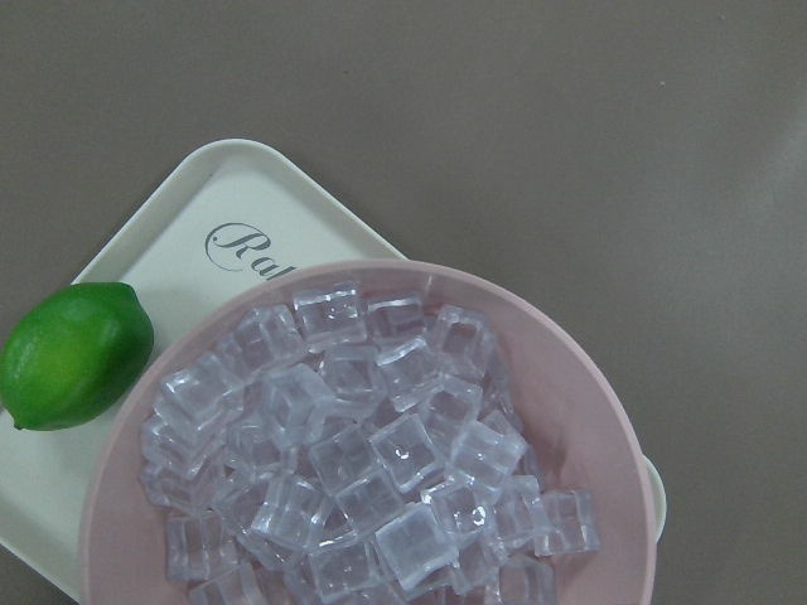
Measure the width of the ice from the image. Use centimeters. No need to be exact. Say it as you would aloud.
Two centimetres.

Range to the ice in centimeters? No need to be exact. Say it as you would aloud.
Twenty-three centimetres.

